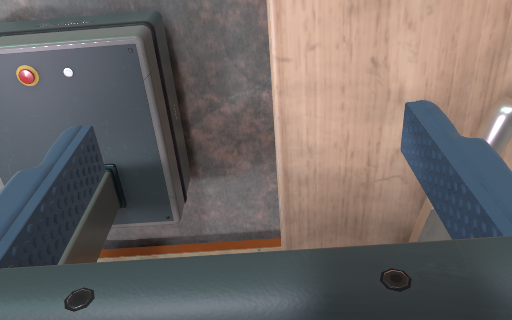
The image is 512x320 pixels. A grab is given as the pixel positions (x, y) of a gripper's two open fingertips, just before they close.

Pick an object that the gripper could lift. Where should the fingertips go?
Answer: [[14, 70], [38, 81]]

